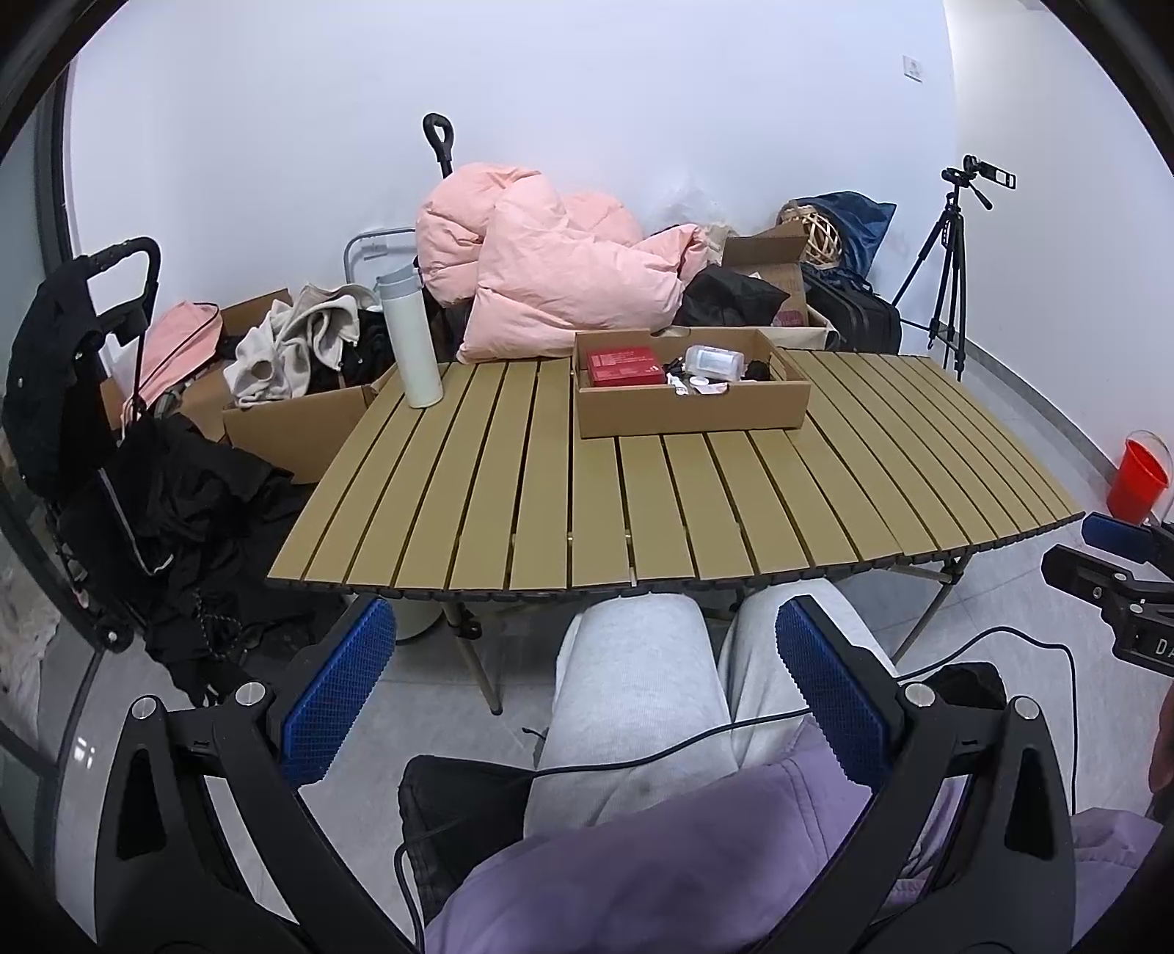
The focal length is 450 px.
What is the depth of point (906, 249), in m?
1.098
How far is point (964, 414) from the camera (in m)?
0.582
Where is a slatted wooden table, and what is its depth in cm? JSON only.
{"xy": [660, 507], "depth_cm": 46.1}
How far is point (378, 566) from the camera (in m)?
0.417
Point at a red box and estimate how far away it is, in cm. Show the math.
Location: (624, 365)
Opposite edges: (589, 367), (661, 365)
Size in the image = sqrt((661 - 589)^2 + (367 - 365)^2) = 72 px
Real size ≈ 10.6 cm
Depth = focal length * real size / size in the image = 450 * 10.6 / 72 = 66.2 cm
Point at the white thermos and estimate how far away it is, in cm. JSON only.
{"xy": [410, 337], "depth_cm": 60.4}
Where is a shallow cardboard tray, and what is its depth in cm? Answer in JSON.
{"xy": [690, 423], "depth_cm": 55.7}
